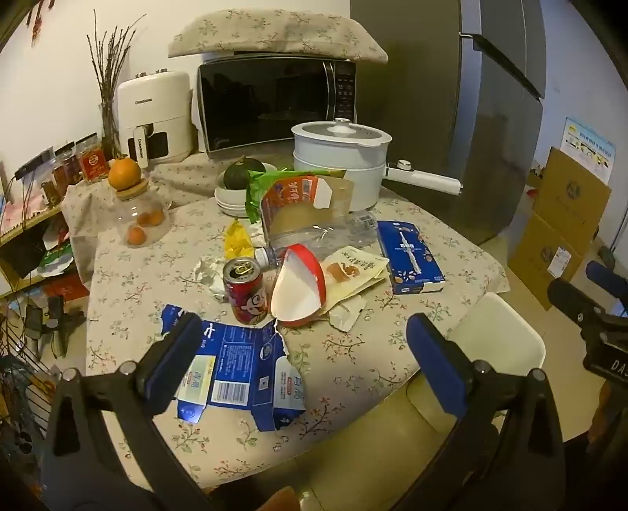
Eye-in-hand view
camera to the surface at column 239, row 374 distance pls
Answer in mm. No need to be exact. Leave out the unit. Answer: 260
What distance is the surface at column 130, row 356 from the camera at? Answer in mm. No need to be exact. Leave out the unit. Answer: 255
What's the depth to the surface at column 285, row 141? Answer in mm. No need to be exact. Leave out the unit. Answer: 667
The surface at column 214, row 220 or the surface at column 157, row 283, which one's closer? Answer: surface at column 157, row 283
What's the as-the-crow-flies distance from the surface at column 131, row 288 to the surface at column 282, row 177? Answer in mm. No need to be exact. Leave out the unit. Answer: 342
